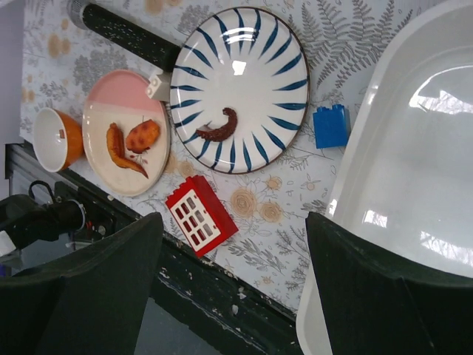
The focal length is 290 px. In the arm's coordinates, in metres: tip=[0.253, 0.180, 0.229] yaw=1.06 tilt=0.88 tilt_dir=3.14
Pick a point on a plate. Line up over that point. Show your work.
Plate: pixel (242, 63)
Where the gripper would land: (331, 175)
Gap right in the picture ≈ -0.113 m
Gap up in the picture ≈ 0.137 m
Picture right, in the arm's axes = (cos(yaw), sin(yaw)) = (cos(1.06), sin(1.06)) = (0.489, 0.872)
Picture up, in the arm's axes = (-sin(yaw), cos(yaw)) = (-0.872, 0.489)
Move = gap right * picture right + gap up * picture up = -0.113 * (0.489, 0.872) + 0.137 * (-0.872, 0.489) = (-0.175, -0.032) m
Target = tip + move = (0.253, 0.180) + (-0.175, -0.032) = (0.078, 0.148) m
Distance to move = sqrt((-0.175)^2 + (-0.032)^2) = 0.178 m
Lined up to begin with (within 0.02 m)? 0.178 >= 0.02, so no
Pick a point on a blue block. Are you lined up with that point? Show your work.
Blue block: pixel (330, 121)
Where the gripper would land: (331, 175)
Gap right in the picture ≈ 0.004 m
Gap up in the picture ≈ 0.060 m
Picture right, in the arm's axes = (cos(yaw), sin(yaw)) = (cos(1.06), sin(1.06)) = (0.489, 0.872)
Picture up, in the arm's axes = (-sin(yaw), cos(yaw)) = (-0.872, 0.489)
Move = gap right * picture right + gap up * picture up = 0.004 * (0.489, 0.872) + 0.060 * (-0.872, 0.489) = (-0.050, 0.033) m
Target = tip + move = (0.253, 0.180) + (-0.050, 0.033) = (0.203, 0.213) m
Distance to move = sqrt((-0.050)^2 + 0.033^2) = 0.060 m
Lined up (within 0.02 m)? 0.060 >= 0.02, so no
